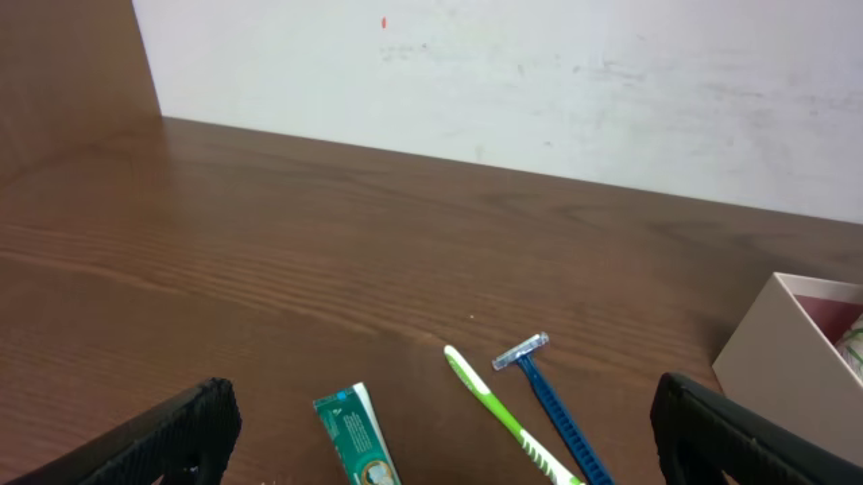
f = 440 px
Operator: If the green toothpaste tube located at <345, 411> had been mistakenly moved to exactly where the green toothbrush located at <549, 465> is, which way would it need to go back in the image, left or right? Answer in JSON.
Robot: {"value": "left"}
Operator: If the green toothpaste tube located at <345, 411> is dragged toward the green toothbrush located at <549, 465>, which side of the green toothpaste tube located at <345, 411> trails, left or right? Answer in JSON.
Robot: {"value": "left"}
